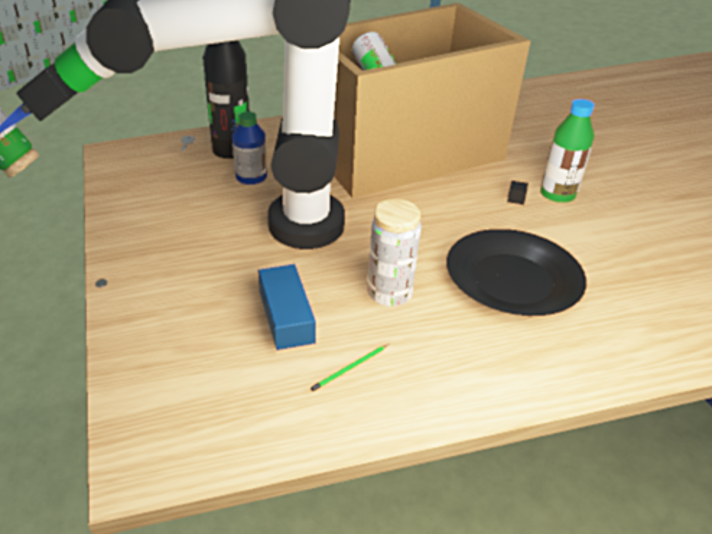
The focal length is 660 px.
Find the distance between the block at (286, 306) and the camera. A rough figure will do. 33 inches
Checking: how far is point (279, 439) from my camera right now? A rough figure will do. 29 inches
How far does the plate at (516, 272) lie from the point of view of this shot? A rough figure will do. 39 inches
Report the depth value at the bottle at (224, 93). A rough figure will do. 44 inches
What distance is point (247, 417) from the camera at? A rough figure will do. 30 inches
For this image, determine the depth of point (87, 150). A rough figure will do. 47 inches
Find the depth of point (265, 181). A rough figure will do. 45 inches
